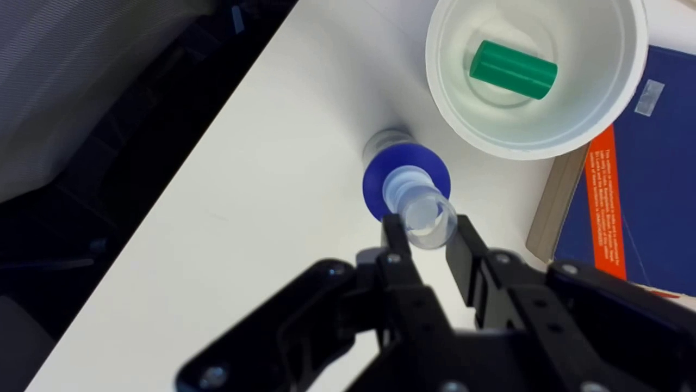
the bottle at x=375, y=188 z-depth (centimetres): 23.9
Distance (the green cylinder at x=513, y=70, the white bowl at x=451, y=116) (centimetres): 6.9
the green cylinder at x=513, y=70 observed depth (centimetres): 31.8
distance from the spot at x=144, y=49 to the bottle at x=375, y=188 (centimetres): 46.8
